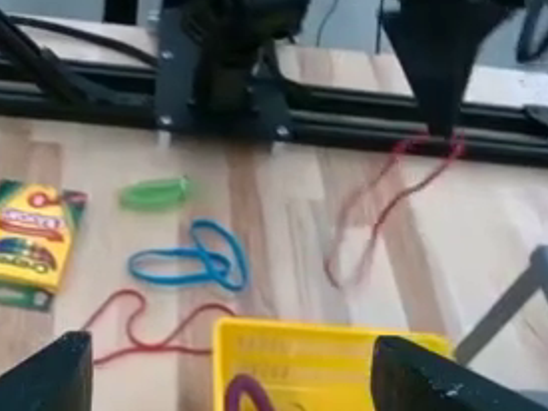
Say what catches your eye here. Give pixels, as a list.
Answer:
- red band [373,218]

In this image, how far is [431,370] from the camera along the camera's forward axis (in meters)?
0.09

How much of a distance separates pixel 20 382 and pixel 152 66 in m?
0.62

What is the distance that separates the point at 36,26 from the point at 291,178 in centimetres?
32.7

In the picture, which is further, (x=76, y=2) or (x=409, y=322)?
(x=76, y=2)

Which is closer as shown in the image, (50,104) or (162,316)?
(162,316)

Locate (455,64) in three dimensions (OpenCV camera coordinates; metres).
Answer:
(0.097, -0.076, 0.381)

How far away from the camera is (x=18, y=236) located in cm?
46.2

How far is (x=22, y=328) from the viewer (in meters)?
0.42

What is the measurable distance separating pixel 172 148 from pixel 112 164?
0.06 metres

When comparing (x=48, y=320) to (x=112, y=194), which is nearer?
(x=48, y=320)

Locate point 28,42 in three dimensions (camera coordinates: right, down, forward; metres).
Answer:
(-0.208, -0.138, 0.533)

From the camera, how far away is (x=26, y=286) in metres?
0.44

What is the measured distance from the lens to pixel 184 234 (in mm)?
518

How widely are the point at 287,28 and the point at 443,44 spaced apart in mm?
201

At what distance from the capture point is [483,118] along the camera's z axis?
27.92 inches

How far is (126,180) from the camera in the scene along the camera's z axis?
1.797ft

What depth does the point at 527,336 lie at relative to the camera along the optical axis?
52.7 centimetres
